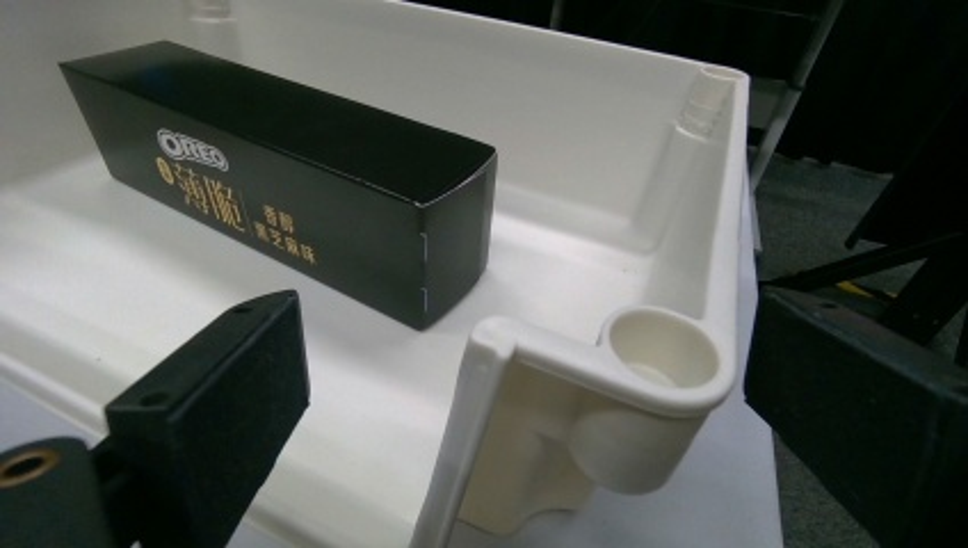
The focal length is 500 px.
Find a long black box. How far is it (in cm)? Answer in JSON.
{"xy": [343, 188], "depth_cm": 15.7}
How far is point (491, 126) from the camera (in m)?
0.257
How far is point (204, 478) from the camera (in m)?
0.062
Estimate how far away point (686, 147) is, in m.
0.214
